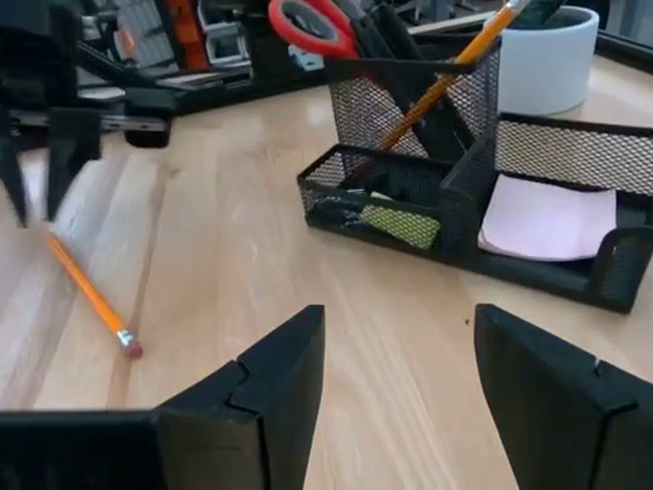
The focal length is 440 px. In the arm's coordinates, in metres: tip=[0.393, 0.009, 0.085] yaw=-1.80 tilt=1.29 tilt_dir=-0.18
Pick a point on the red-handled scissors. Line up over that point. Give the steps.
Red-handled scissors: at (316, 23)
Going straight down, the gripper lands: below the image
Error right in the image ≈ -0.033 m
Error up in the image ≈ 0.240 m
Image right, in the arm's axes = (cos(yaw), sin(yaw)) = (cos(-1.80), sin(-1.80)) = (-0.227, -0.974)
Image up, in the arm's axes = (-sin(yaw), cos(yaw)) = (0.974, -0.227)
Move = error right × image right + error up × image up = -0.033 × (-0.227, -0.974) + 0.240 × (0.974, -0.227) = (0.241, -0.022) m
New position = tip + move = (0.393, 0.009) + (0.241, -0.022) = (0.634, -0.013) m
Distance to move = √(0.241² + (-0.022)²) = 0.242 m
Lined up before moving (within 0.02 m)? 0.242 ≥ 0.02, so no
